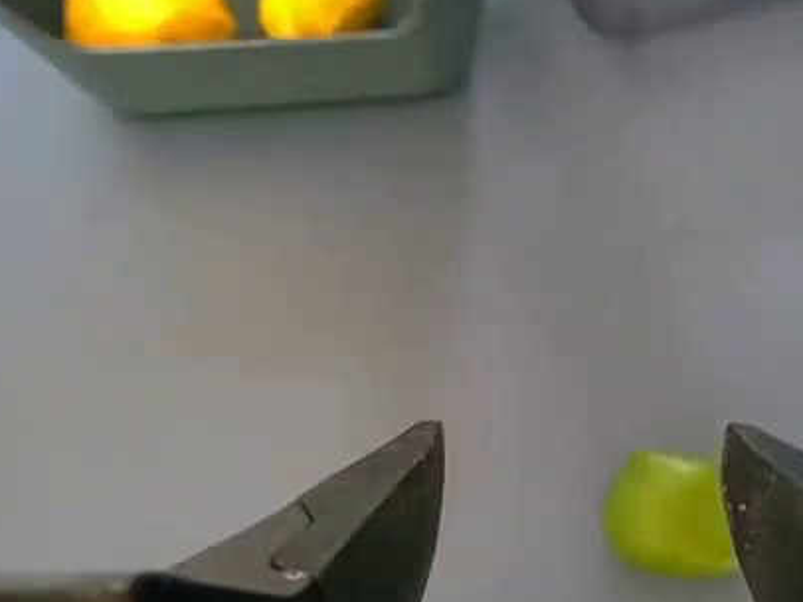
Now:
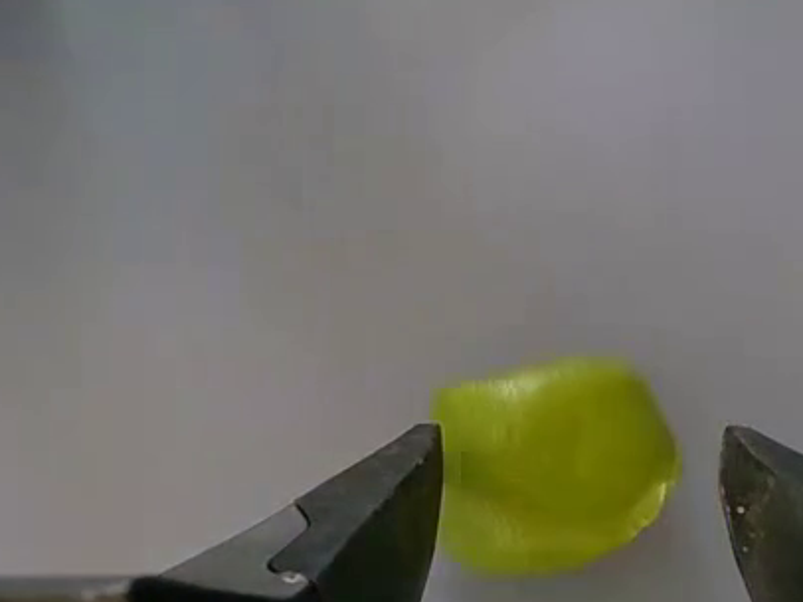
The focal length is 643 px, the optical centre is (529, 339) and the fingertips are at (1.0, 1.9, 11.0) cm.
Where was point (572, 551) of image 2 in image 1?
[696, 566]
